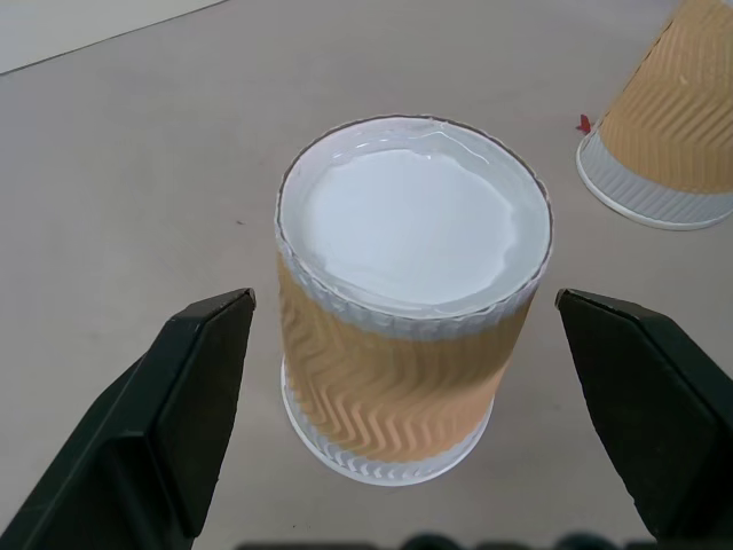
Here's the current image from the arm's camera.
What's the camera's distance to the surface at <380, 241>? In this image, the depth of the surface at <380, 241> is roughly 0.083m.
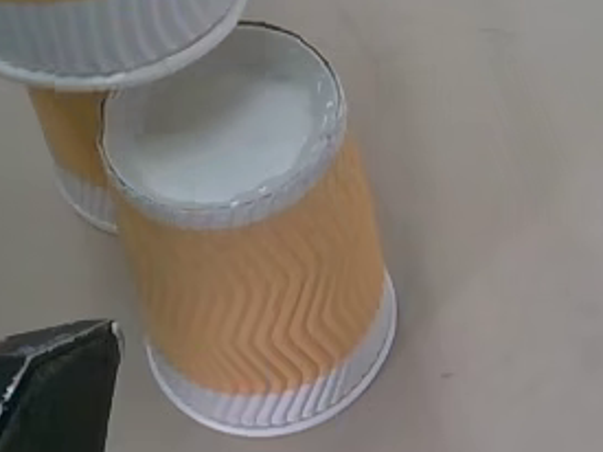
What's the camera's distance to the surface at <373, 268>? In this image, the depth of the surface at <373, 268> is roughly 0.217m.
